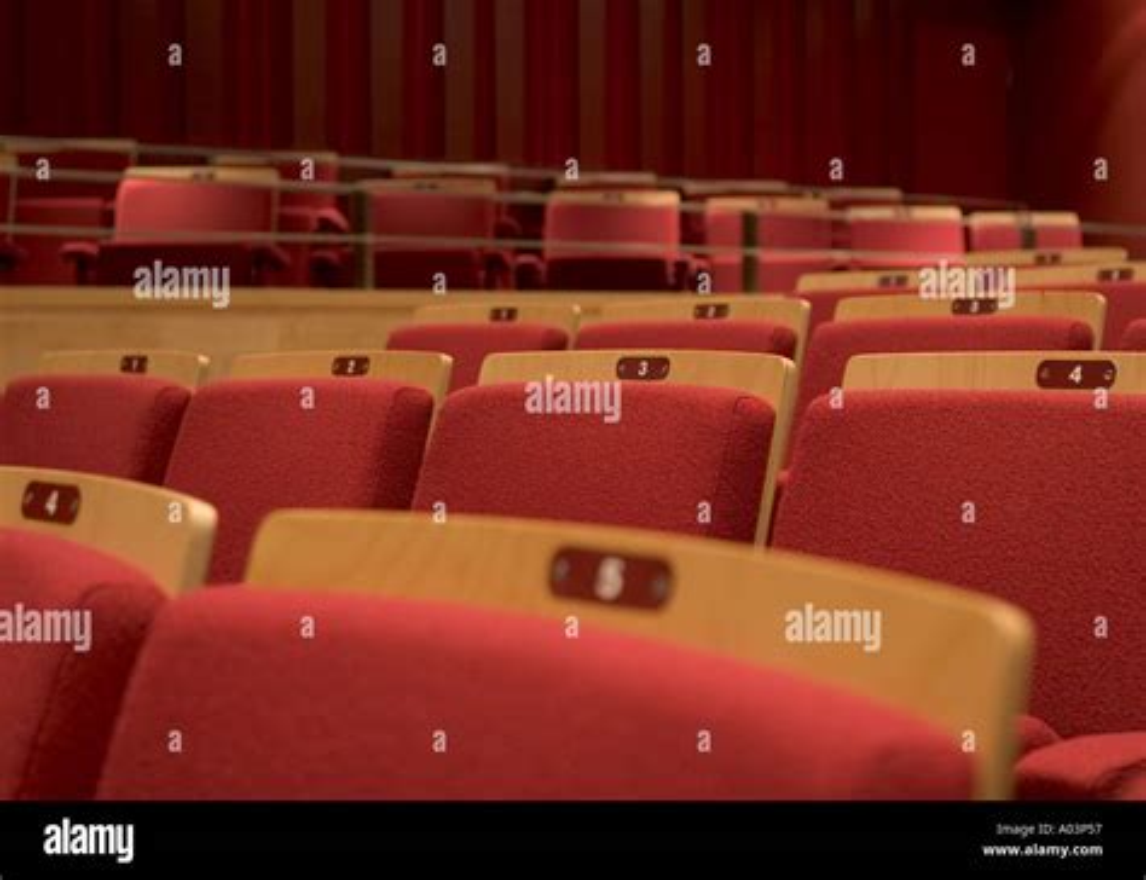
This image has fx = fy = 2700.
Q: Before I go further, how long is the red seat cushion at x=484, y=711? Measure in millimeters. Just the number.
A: 460
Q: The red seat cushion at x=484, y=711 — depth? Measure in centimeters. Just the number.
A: 148.7
